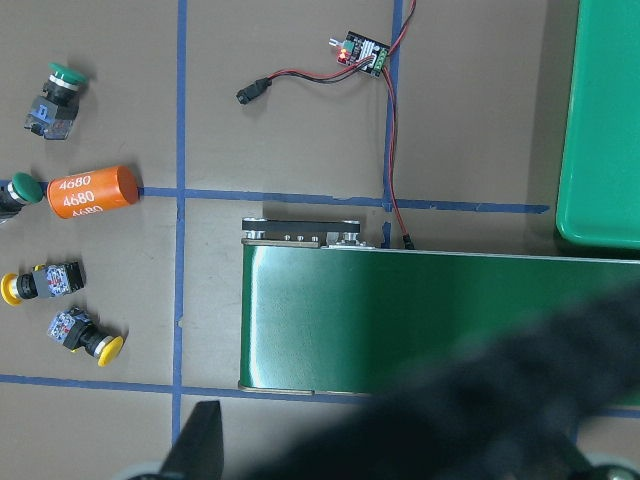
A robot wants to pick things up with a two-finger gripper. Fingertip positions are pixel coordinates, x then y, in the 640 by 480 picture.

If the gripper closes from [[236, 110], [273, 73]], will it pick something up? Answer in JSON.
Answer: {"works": true}

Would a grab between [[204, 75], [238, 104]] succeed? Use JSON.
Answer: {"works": false, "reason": "finger_hits_object"}

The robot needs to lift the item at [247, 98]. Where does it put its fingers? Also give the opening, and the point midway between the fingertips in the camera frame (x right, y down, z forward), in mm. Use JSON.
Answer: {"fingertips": [[246, 78], [264, 105]], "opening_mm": 36, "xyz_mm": [-76, -169, 523]}

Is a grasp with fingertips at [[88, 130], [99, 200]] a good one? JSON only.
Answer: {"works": false, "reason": "finger_hits_object"}

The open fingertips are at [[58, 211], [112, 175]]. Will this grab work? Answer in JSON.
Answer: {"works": false, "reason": "finger_hits_object"}

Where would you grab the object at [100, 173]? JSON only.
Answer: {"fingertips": [[91, 164], [105, 220]]}

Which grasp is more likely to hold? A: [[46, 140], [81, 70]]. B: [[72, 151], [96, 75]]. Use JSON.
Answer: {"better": "A", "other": "slips"}

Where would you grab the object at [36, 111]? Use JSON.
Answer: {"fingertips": [[49, 142], [77, 68]]}

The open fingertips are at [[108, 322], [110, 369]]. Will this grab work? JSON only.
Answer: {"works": true}

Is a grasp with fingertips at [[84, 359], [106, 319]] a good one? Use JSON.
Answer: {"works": true}

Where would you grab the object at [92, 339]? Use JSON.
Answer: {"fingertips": [[78, 354], [99, 313]]}

